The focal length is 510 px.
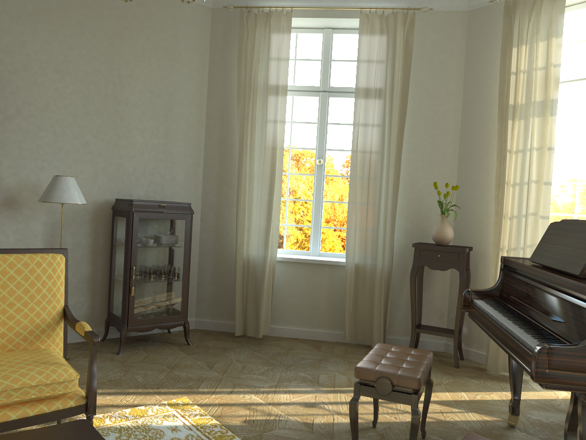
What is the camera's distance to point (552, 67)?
14.3ft

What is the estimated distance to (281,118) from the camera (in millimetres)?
5247

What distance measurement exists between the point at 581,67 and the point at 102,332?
16.8ft

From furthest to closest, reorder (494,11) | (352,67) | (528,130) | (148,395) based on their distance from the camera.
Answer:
(352,67) > (494,11) > (528,130) > (148,395)

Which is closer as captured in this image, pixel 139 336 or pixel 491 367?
pixel 491 367

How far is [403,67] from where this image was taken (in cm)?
511

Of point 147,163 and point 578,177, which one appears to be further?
point 147,163

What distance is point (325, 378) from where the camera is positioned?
421 cm

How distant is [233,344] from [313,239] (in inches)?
57.1

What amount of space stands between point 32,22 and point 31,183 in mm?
1405

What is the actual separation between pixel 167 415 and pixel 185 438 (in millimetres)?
351

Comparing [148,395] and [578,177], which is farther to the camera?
[578,177]

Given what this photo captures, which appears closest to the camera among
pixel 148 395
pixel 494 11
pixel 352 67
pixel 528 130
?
pixel 148 395

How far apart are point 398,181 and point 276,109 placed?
4.72ft

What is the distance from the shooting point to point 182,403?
11.5 feet

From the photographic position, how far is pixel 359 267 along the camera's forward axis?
5.26 m

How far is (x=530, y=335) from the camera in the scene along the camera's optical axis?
2527 millimetres

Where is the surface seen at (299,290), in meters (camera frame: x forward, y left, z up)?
(5.44, -0.07, -0.76)

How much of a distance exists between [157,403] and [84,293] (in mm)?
1808

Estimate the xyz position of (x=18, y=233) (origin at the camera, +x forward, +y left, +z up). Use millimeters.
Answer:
(4480, 2422, -119)

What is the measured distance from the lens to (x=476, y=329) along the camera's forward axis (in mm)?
4986

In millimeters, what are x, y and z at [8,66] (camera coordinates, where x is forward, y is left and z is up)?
(4352, 2442, 1313)

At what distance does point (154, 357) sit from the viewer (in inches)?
178
